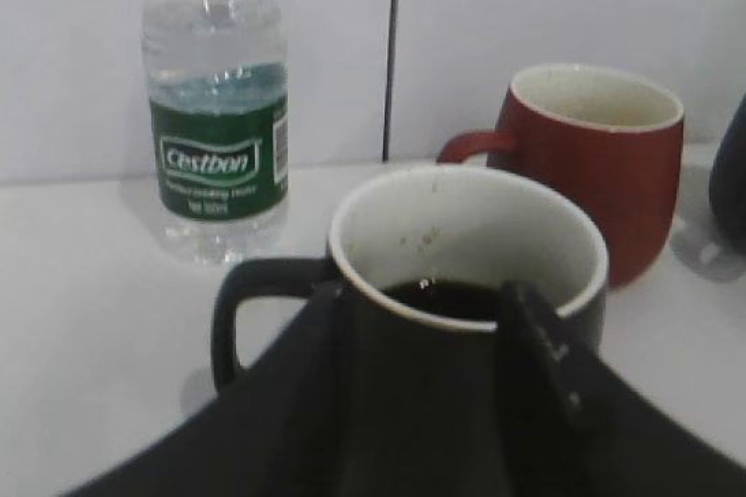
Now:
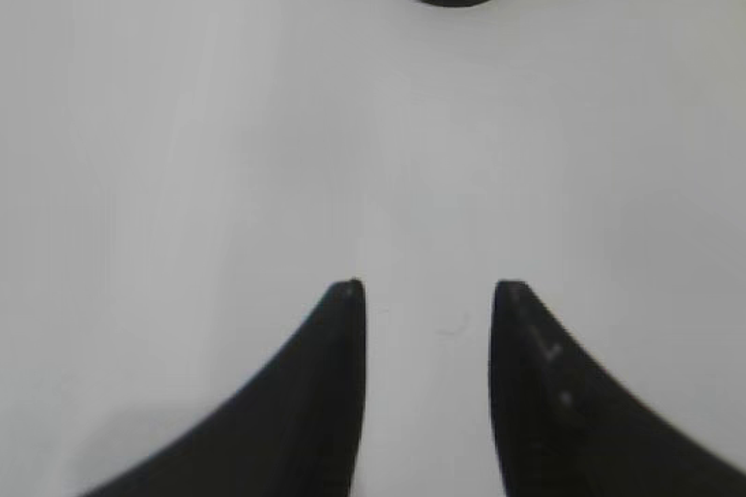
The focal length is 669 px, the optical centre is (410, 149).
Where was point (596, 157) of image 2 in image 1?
out of view
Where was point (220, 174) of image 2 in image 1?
out of view
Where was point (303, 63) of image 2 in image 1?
out of view
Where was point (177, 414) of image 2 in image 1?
out of view
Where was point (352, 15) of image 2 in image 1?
out of view
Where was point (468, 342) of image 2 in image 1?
out of view
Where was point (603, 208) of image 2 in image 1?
out of view
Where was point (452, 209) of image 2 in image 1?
out of view
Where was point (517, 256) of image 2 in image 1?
out of view
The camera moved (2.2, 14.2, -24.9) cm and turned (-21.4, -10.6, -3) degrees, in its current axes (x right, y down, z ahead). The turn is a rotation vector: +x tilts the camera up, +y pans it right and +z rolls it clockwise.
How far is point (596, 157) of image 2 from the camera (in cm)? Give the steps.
In image 1: out of view, so can't triangulate
Depth by eye ≈ 37.1 cm
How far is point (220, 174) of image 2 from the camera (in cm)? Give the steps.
In image 1: out of view, so can't triangulate
Depth by eye ≈ 36.4 cm
